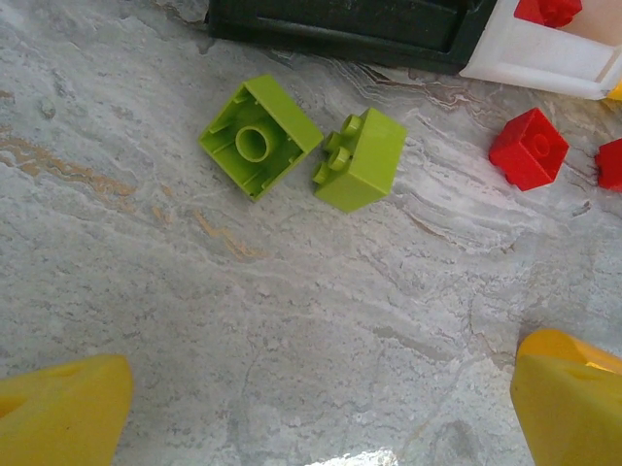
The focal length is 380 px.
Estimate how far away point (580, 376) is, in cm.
7.7
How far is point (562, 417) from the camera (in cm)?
7.5
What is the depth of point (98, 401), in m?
0.08
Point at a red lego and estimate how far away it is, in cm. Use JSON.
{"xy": [530, 149], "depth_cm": 20.6}
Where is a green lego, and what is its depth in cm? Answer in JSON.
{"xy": [259, 136], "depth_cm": 14.0}
